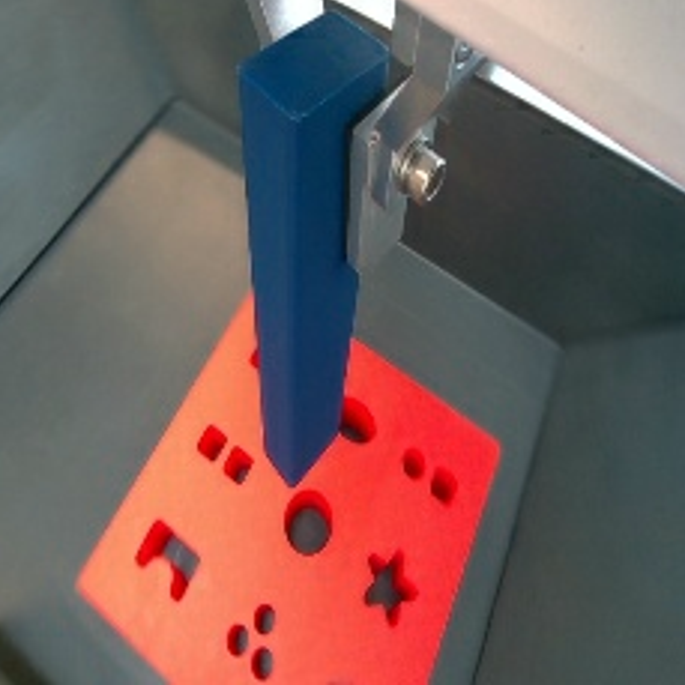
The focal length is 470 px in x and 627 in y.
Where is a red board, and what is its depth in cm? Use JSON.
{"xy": [210, 566], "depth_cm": 32.9}
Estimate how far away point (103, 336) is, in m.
0.449
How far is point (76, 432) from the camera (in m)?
0.413
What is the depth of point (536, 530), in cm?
37.6
